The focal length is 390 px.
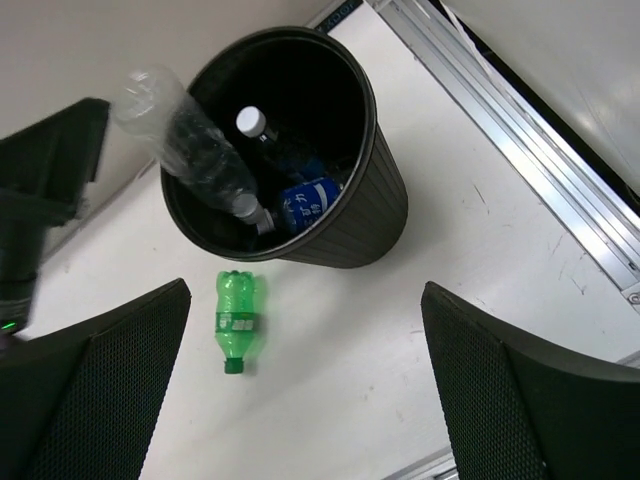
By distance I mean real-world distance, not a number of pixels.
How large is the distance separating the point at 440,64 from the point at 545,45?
0.144 metres

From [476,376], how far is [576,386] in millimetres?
40

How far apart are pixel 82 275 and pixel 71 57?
0.457 meters

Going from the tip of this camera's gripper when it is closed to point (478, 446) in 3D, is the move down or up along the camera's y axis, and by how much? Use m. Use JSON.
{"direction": "down", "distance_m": 0.034}

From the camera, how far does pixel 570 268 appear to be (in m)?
0.478

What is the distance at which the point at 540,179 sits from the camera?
0.511 m

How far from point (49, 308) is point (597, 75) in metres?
1.087

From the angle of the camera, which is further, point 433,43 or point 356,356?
point 433,43

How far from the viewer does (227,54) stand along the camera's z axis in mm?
411

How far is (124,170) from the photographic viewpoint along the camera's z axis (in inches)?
32.46

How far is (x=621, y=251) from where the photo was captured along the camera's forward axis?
0.462 m

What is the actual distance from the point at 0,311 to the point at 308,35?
356 mm

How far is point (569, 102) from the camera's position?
20.08 inches

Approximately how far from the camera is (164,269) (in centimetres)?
75.1

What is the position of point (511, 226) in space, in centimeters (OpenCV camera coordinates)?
(25.2, -2.6, 51.4)

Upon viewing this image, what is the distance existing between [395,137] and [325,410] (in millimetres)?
425

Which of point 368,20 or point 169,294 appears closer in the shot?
point 169,294

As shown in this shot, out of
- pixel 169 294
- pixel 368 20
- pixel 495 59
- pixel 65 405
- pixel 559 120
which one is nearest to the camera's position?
pixel 65 405

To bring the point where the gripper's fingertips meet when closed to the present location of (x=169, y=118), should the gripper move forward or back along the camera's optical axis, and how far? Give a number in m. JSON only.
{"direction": "forward", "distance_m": 0.193}

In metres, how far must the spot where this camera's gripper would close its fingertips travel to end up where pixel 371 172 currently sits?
0.236

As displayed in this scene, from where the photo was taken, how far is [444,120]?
0.578 metres

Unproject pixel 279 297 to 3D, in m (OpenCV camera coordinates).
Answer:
(-0.066, 0.084, 0.639)

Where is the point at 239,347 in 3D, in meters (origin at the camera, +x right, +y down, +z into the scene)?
(-0.126, 0.158, 0.610)

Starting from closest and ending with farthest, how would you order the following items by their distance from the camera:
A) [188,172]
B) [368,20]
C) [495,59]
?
[188,172] < [495,59] < [368,20]

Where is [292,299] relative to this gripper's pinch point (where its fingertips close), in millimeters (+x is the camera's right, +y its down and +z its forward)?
(-38, 69, 479)

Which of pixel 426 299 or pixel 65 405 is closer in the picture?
pixel 65 405

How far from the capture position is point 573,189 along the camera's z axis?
0.493 meters
